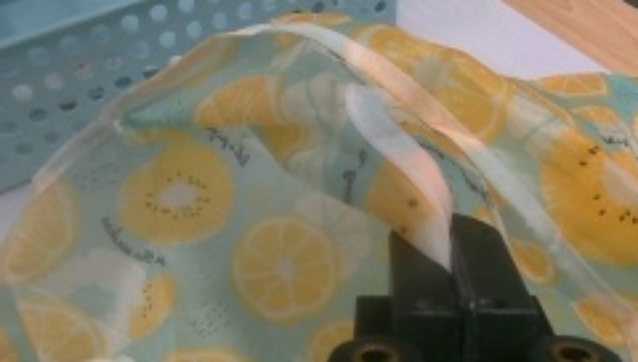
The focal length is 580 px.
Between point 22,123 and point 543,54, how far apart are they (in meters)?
0.307

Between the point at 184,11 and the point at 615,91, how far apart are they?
0.244 m

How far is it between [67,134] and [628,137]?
0.304m

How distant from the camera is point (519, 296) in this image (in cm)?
7.9

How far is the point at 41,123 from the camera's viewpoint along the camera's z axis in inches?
12.60

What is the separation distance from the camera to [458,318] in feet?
0.257

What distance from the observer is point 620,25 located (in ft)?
1.363

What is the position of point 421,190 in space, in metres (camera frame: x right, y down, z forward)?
(0.019, 0.002, 0.107)

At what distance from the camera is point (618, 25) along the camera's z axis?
41.6 centimetres

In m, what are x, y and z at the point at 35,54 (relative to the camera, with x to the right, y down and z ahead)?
(-0.132, -0.059, 0.296)

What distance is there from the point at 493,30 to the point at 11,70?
0.286 m

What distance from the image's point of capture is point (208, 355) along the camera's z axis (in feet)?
0.783

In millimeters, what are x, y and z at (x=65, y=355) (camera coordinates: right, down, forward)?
(-104, 73, 247)

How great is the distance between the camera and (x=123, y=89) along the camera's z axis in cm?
33.2

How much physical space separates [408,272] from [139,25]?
0.260 meters

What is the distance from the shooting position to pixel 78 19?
11.60 inches

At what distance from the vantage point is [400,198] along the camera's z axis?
112 mm
